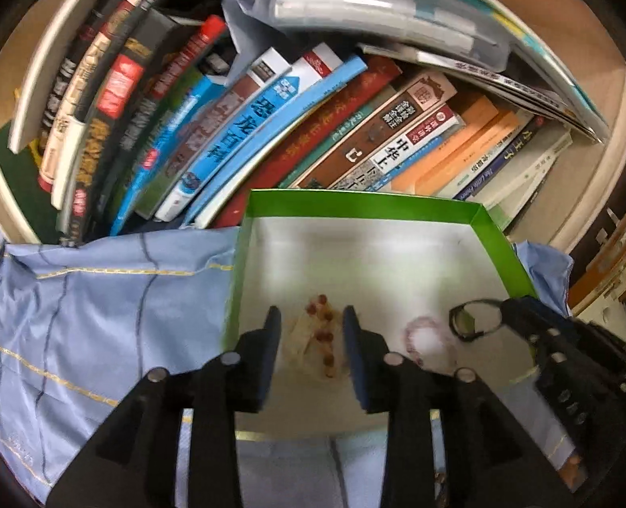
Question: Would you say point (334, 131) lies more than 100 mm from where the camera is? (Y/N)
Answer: Y

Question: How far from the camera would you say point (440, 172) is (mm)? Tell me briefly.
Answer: Roughly 226 mm.

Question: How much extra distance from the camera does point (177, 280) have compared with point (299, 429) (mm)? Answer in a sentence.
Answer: That's about 78 mm.

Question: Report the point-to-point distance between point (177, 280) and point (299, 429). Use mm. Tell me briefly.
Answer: About 188 mm.

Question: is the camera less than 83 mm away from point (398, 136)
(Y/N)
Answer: N

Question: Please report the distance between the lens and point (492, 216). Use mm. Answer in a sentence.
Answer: The camera is 304 mm from point (492, 216).

